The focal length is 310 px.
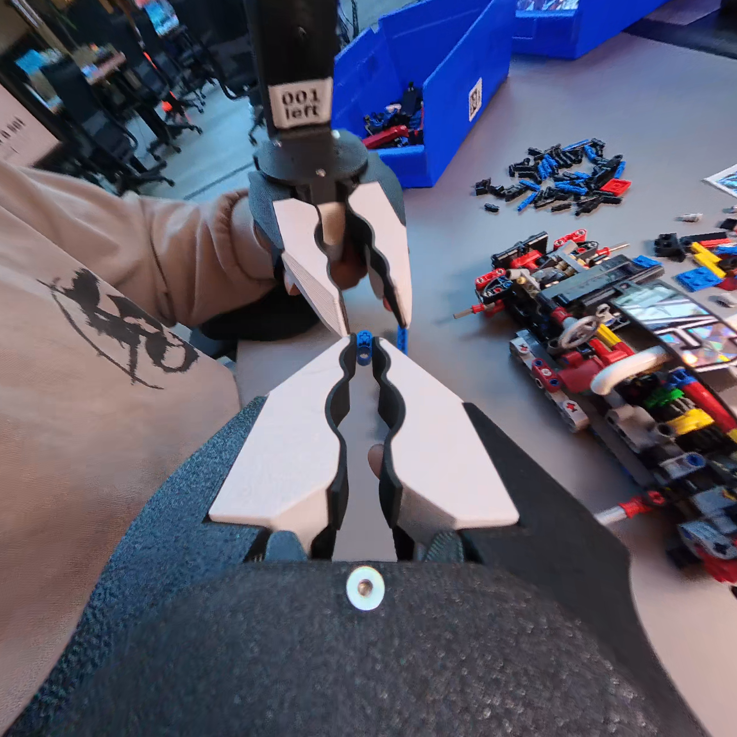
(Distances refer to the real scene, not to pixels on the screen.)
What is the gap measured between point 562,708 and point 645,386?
17.8 cm

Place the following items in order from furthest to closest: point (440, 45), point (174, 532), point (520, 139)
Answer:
point (440, 45) > point (520, 139) > point (174, 532)

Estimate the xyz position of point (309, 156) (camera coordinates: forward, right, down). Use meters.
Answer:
(0.205, -0.039, -0.138)

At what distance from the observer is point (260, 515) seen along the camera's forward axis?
64mm

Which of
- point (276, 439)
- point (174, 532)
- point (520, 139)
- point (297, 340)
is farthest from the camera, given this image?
point (520, 139)

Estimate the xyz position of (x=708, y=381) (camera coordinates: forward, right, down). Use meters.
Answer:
(0.127, 0.137, 0.005)

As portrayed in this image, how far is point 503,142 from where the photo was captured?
38.0 cm

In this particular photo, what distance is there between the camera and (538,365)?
204mm

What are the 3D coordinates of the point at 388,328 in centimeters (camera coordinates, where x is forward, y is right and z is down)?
(29.0, 1.8, -3.7)

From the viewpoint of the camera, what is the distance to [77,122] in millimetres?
2624

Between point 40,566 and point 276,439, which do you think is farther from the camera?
point 40,566

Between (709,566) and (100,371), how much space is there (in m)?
0.361

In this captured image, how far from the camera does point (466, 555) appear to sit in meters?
0.060

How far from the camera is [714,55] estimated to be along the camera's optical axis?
1.085 ft

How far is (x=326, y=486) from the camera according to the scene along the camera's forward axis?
6.9cm

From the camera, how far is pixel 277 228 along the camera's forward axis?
0.605 ft

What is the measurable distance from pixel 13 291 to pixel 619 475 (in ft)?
1.297

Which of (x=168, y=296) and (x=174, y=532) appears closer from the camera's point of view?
(x=174, y=532)

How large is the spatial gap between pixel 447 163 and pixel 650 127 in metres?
0.196

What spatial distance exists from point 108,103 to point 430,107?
473.7 centimetres

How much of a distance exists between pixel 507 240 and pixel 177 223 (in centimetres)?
32.0

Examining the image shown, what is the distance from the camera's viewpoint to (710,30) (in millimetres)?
356

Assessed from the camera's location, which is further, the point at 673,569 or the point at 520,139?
the point at 520,139
